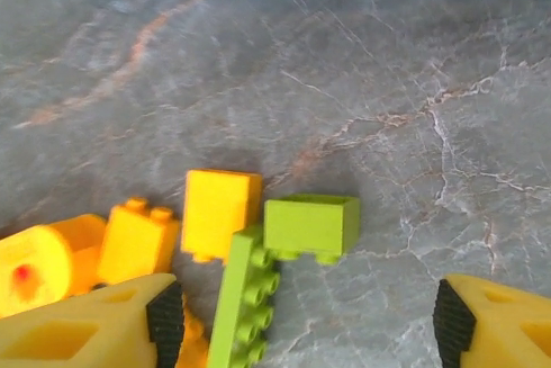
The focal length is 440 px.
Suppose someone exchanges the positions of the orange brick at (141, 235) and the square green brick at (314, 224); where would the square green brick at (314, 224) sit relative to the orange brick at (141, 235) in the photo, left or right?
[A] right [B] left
B
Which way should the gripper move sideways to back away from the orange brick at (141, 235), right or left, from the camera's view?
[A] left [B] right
B
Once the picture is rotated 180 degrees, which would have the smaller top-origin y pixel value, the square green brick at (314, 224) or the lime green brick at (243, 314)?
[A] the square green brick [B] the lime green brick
B
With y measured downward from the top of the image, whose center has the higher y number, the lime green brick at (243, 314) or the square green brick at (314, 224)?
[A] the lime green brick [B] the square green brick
A
